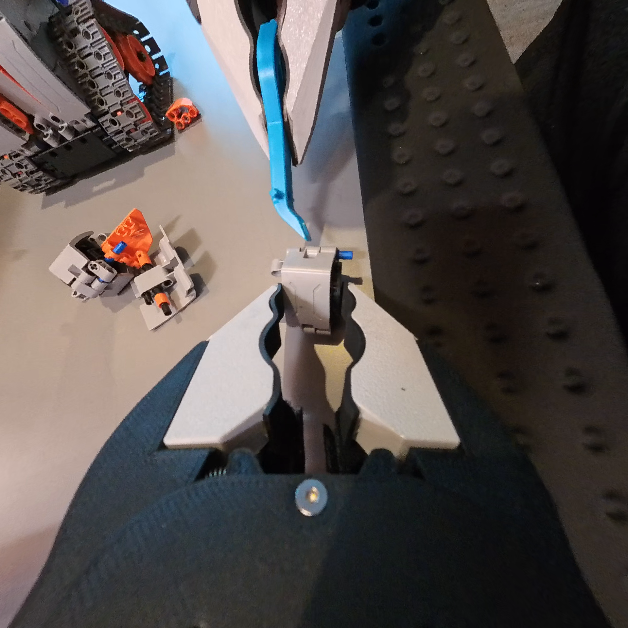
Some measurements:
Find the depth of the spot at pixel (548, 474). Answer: approx. 0.099 m
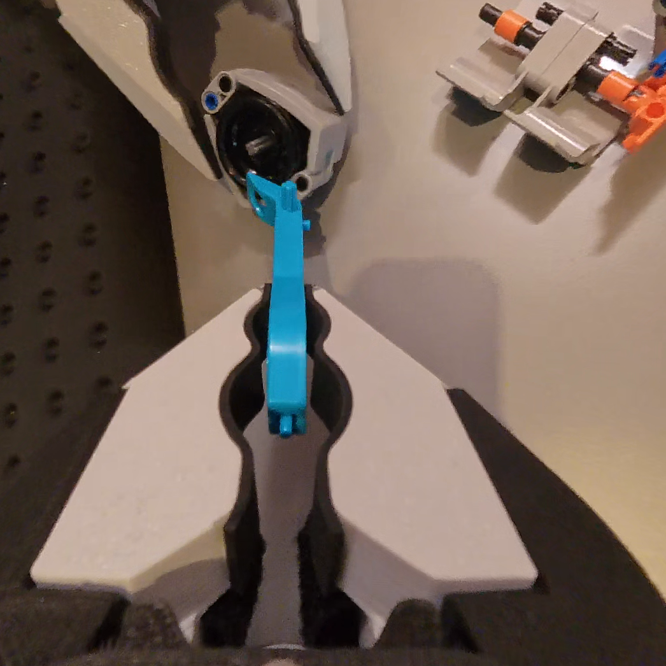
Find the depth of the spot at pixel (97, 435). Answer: approx. 0.080 m
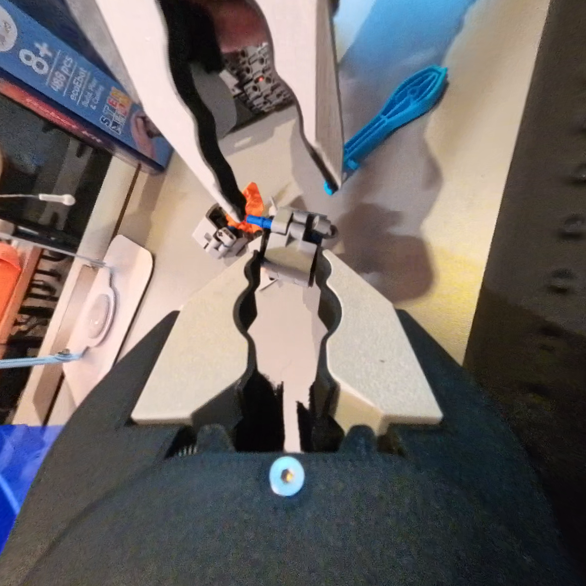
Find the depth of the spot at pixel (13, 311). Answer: approx. 1.308 m
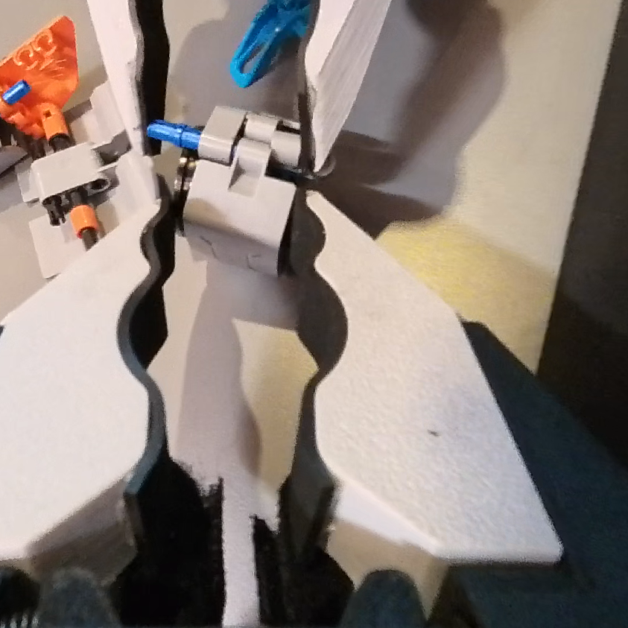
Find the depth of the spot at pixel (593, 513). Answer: approx. 0.073 m
